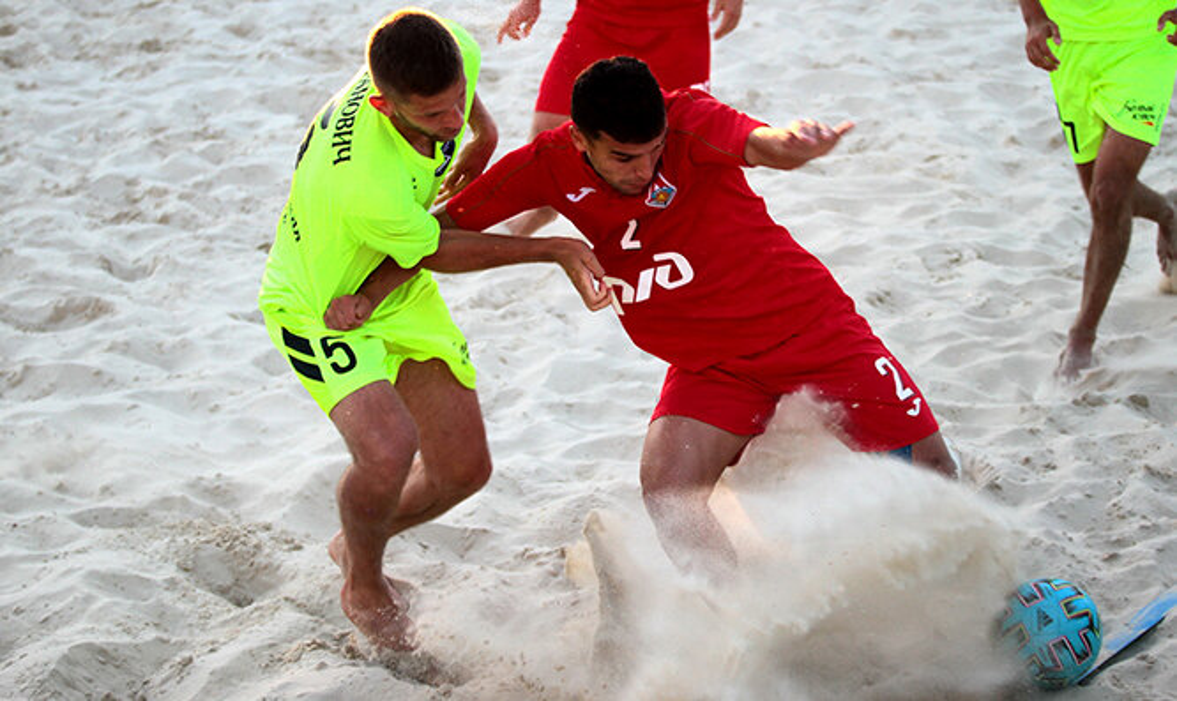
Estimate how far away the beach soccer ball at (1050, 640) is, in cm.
577.7
